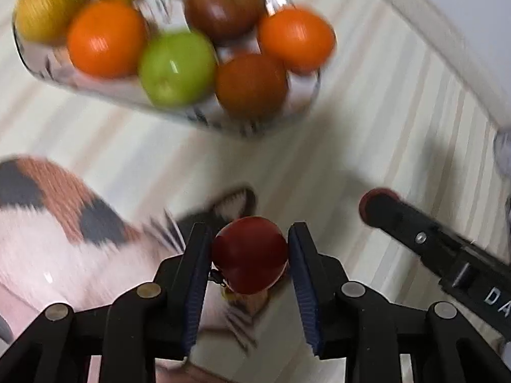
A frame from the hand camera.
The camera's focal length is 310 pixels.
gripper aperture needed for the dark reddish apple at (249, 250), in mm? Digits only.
29
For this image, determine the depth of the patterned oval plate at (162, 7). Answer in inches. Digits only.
10.1
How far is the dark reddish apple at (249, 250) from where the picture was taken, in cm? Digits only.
11.7
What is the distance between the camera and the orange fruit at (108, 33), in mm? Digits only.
188
